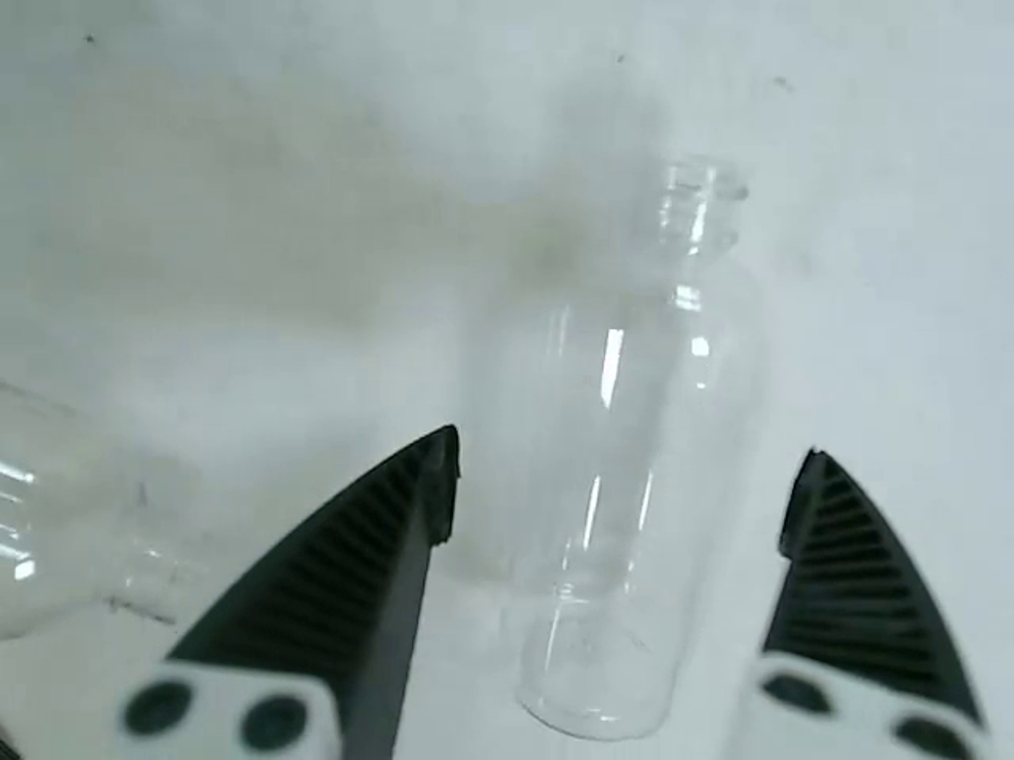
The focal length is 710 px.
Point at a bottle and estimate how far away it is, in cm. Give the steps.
Pixel: (631, 395)
Opposite edges: (498, 448), (742, 448)
Size in pixels = 742 - 498 = 244 px
Real size ≈ 5.8 cm
Distance = focal length · real size / size in pixels = 710 · 5.8 / 244 = 16.9 cm
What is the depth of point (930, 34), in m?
0.141
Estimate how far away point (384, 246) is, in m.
0.146
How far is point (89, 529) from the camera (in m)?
0.160
